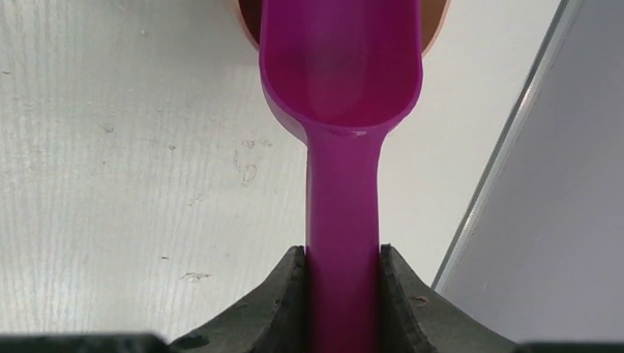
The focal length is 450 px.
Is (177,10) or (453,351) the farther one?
(177,10)

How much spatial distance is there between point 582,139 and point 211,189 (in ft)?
0.92

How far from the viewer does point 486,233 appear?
403 mm

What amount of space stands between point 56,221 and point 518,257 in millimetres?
345

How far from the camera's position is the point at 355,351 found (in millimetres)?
119

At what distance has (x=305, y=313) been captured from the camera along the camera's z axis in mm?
116

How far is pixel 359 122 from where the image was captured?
136mm

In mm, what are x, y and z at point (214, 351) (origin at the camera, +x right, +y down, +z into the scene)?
(-14, 26, 66)

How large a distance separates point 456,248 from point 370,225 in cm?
29.2

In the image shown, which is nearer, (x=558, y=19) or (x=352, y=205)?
(x=352, y=205)

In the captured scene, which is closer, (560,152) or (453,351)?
(453,351)

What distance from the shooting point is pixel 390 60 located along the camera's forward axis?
14.5cm

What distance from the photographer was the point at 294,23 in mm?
145

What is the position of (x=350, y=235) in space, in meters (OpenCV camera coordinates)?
(0.011, 0.017, 0.127)

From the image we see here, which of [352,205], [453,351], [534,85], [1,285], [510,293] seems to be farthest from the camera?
[510,293]

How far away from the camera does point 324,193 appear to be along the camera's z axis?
5.17 inches

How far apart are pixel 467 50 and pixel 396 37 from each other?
0.15 metres

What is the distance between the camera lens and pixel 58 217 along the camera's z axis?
23.4 cm

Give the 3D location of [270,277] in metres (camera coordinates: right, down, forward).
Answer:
(-0.010, 0.026, 0.113)

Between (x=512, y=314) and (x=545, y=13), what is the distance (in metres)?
0.25

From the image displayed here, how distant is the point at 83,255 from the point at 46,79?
0.313 ft

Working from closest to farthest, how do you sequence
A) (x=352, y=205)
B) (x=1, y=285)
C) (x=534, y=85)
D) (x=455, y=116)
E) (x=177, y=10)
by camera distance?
(x=352, y=205)
(x=177, y=10)
(x=1, y=285)
(x=455, y=116)
(x=534, y=85)

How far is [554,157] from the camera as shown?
1.154 ft
